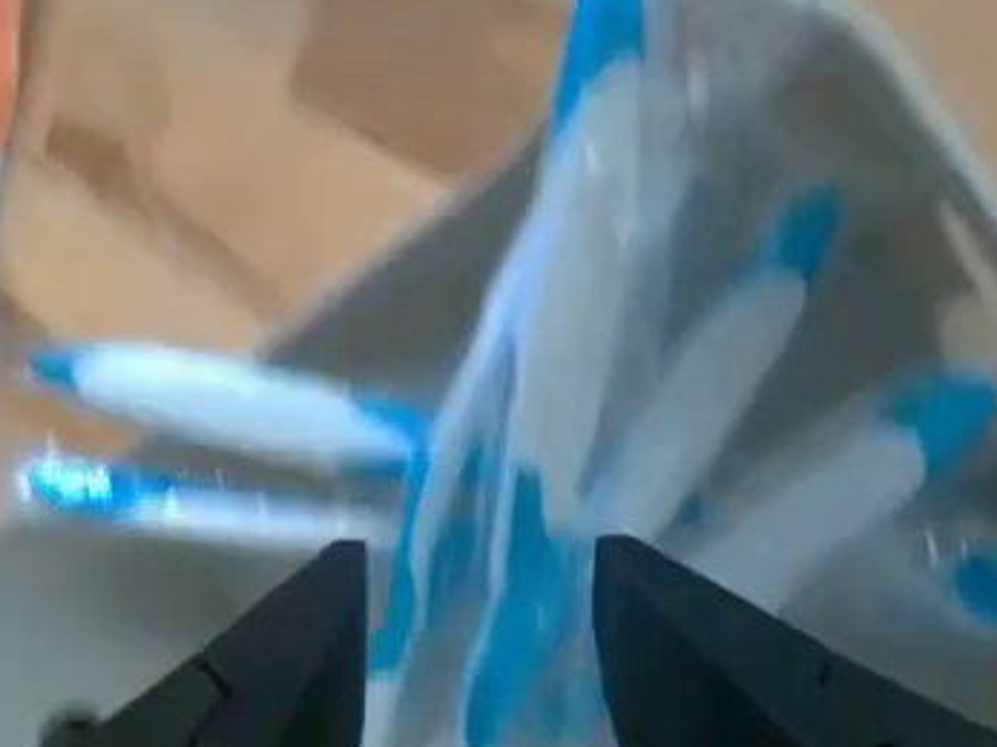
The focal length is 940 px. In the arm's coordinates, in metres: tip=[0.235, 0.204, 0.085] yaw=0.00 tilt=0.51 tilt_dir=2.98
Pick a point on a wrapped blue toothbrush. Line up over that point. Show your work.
Wrapped blue toothbrush: pixel (538, 441)
Going straight down, the gripper lands at: (596, 476)
Error right in the image ≈ -0.007 m
Error up in the image ≈ 0.006 m
Image right, in the arm's axes = (cos(yaw), sin(yaw)) = (cos(0.00), sin(0.00)) = (1.000, 0.000)
Image up, in the arm's axes = (-sin(yaw), cos(yaw)) = (0.000, 1.000)
Move = error right × image right + error up × image up = -0.007 × (1.000, 0.000) + 0.006 × (0.000, 1.000) = (-0.007, 0.006) m
Goal = tip + move = (0.235, 0.204) + (-0.007, 0.006) = (0.228, 0.210) m
Length of the move = √((-0.007)² + 0.006²) = 0.009 m
Lined up before moving (within 0.02 m)? 0.009 < 0.02, so yes
